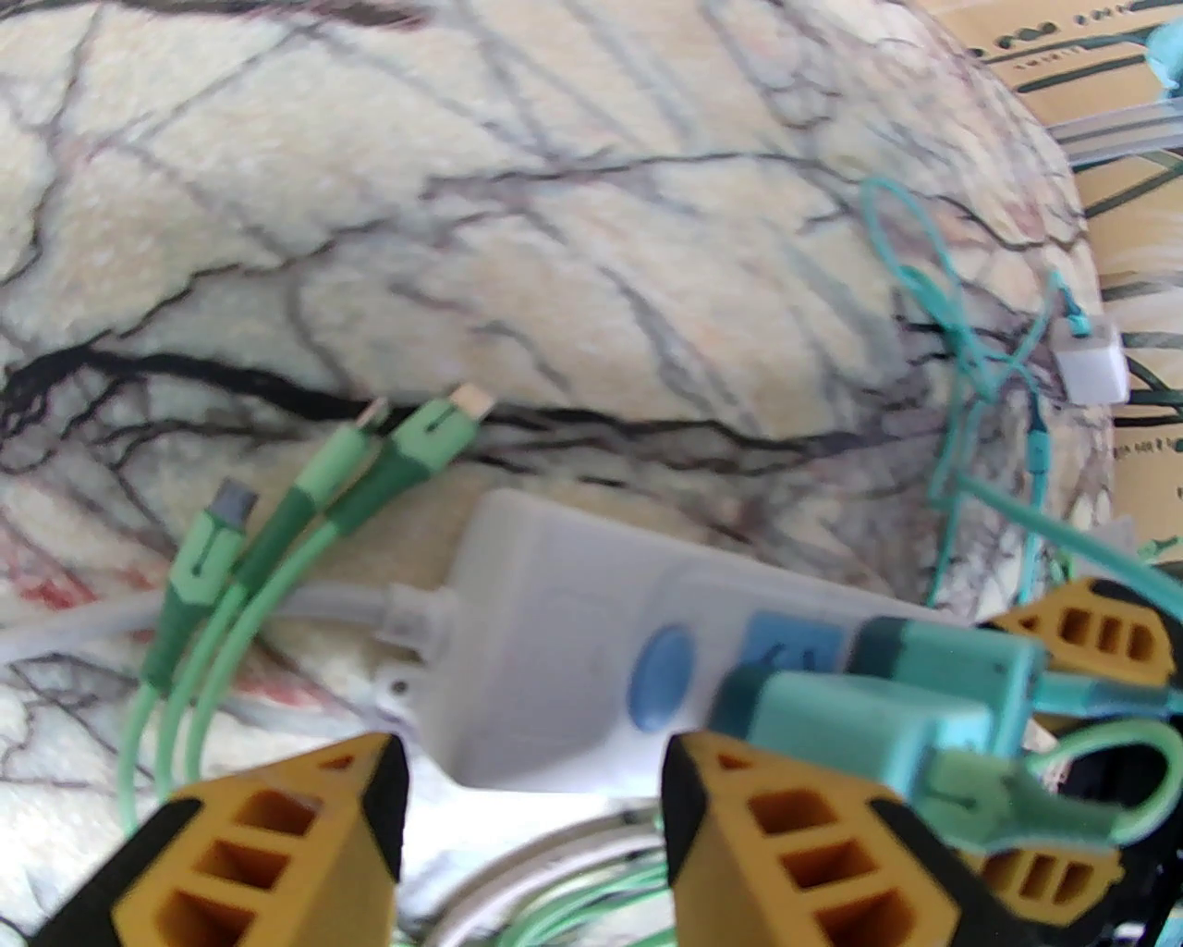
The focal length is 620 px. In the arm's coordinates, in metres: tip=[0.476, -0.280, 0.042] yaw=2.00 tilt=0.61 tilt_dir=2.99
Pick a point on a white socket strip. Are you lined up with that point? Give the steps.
White socket strip: at (554, 647)
Spot straight below the gripper: (506, 740)
Error right in the image ≈ 0.008 m
Error up in the image ≈ 0.016 m
Image right, in the arm's axes = (cos(yaw), sin(yaw)) = (cos(2.00), sin(2.00)) = (-0.416, 0.909)
Image up, in the arm's axes = (-sin(yaw), cos(yaw)) = (-0.909, -0.416)
Move = error right × image right + error up × image up = 0.008 × (-0.416, 0.909) + 0.016 × (-0.909, -0.416) = (-0.018, 0.001) m
Target = tip + move = (0.476, -0.280) + (-0.018, 0.001) = (0.458, -0.279) m
Length of the move = √((-0.018)² + 0.001²) = 0.018 m
Lined up (within 0.02 m)? 0.018 < 0.02, so yes
